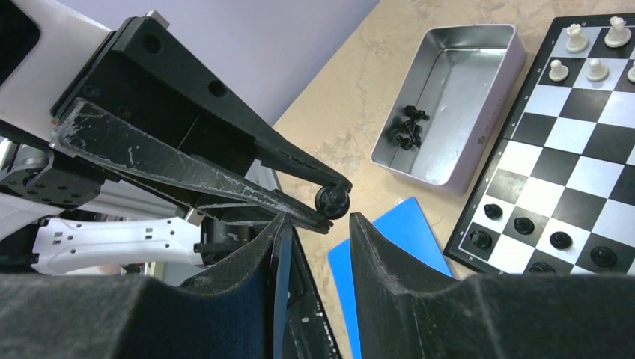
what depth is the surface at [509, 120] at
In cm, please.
34.7 centimeters
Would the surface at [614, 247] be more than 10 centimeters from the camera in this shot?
yes
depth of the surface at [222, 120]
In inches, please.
6.2 inches
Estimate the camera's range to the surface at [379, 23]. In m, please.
0.554 meters
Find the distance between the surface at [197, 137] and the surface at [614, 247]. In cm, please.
32.7 centimeters
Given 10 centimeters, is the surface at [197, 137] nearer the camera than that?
no
